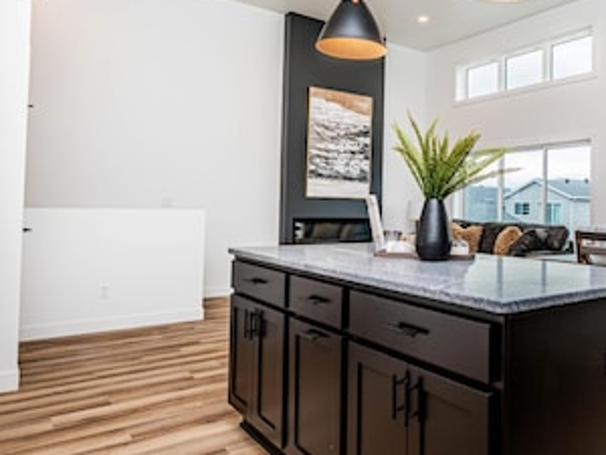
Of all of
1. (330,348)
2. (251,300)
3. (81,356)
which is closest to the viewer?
(330,348)

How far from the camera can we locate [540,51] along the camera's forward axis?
641cm

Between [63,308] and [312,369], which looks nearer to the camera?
[312,369]

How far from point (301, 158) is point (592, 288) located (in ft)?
19.6

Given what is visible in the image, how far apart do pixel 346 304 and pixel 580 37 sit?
5.69 meters

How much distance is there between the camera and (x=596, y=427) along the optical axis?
1.40 meters

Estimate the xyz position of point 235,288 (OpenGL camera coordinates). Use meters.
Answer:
(-0.30, -0.30, -2.90)

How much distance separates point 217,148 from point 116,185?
118 cm

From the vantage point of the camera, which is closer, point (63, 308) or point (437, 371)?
point (437, 371)

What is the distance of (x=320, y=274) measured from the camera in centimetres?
201

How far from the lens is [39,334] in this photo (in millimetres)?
5040

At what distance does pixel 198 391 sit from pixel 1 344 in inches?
45.1

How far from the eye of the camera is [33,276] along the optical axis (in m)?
5.01

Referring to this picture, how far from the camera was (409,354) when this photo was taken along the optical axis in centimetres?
155

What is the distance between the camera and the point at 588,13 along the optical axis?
550 cm

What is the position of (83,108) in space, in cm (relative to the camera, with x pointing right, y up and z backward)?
(-218, 128, -627)

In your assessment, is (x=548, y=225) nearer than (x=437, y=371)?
No

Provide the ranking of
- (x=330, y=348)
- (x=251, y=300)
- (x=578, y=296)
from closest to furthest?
(x=578, y=296) < (x=330, y=348) < (x=251, y=300)

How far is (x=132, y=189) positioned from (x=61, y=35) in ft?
5.57

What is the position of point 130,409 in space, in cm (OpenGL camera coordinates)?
(-88, -98, -332)

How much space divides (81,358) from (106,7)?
383 centimetres

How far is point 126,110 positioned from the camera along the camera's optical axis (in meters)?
6.46

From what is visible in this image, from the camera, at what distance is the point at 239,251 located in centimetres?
272
